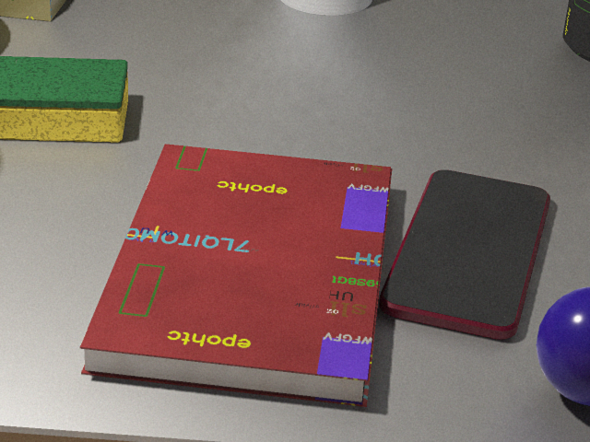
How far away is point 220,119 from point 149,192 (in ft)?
0.423

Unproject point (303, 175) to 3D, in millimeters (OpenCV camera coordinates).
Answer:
(5, -27, 761)

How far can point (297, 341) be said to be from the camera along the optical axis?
24.71 inches

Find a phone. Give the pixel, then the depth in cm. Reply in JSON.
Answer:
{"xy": [467, 255], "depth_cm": 71.3}

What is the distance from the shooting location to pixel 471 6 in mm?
1029

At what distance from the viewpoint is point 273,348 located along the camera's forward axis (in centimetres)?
62.2

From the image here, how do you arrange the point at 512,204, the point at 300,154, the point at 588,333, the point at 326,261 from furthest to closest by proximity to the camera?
the point at 300,154
the point at 512,204
the point at 326,261
the point at 588,333

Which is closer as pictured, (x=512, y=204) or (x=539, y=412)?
(x=539, y=412)

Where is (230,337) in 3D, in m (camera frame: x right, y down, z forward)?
(-0.031, 0.056, 0.627)

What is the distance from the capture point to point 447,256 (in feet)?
2.334

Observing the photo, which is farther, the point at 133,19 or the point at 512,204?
the point at 133,19

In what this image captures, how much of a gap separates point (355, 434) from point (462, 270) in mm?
140

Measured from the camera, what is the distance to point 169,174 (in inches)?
29.69

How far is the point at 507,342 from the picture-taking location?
0.663 m

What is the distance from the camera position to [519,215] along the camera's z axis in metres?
0.752

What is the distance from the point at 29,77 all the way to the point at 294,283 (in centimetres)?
25.7

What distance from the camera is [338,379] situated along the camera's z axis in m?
0.610

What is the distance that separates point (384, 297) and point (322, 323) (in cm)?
5.0
